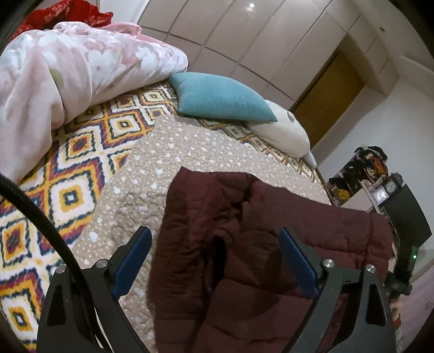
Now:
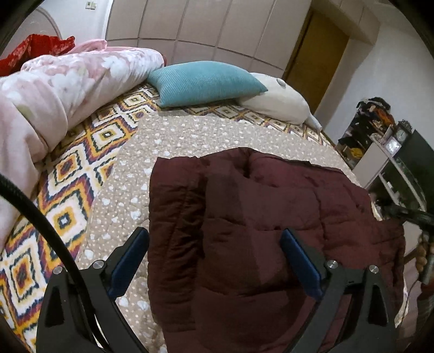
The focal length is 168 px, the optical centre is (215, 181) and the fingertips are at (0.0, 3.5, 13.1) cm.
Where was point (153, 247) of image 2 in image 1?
[167, 242]
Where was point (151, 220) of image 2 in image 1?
[167, 219]
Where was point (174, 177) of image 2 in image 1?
[196, 189]
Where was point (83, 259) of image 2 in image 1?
[87, 240]
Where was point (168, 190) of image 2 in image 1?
[191, 198]
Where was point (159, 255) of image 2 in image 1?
[171, 250]
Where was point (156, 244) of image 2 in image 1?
[170, 240]
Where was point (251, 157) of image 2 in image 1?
[253, 184]
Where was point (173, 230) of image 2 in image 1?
[187, 232]
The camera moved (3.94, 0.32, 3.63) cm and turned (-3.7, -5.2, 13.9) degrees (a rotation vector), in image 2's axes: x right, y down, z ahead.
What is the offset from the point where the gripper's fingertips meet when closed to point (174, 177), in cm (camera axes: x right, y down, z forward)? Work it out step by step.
In image 1: (196, 189)
Lens distortion: small
With the camera's turn undone = (196, 189) rotated by (3.7, 5.2, -13.9) degrees = (212, 181)
Disparity in x = 212 - 174 = 38 px
Pixels from centre = 212 - 215 = -3 px
Depth = (focal length * move right - pixels from centre * move ahead) / disparity = (168 * 3.94 - (-3) * 3.63) / 38 = (661.92 - (-10.89)) / 38 = 672.81 / 38 = 17.7 cm
Right of the camera = (x - centre x) * depth / focal length = (174 - 215) * 17.7 / 168 = -4.3 cm
Down from the camera = (y - centre y) * depth / focal length = (177 - 181) * 17.7 / 168 = -0.4 cm
From the fingertips = (right, down, depth) - fingertips = (-4.3, -0.4, 17.7) - (0.0, 3.5, 13.1) = (-4.3, -3.9, 4.6) cm
Between the fingers? no
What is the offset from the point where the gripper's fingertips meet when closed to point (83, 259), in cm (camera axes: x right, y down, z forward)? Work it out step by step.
In image 1: (87, 240)
Lens distortion: too large to triangulate
Depth ≈ 15.2 cm
Right of the camera ≈ -17.6 cm
Down from the camera ≈ 10.5 cm
From the fingertips = (right, down, depth) - fingertips = (-17.6, 10.5, 15.2) - (0.0, 3.5, 13.1) = (-17.6, 7.0, 2.1) cm
Between the fingers? no
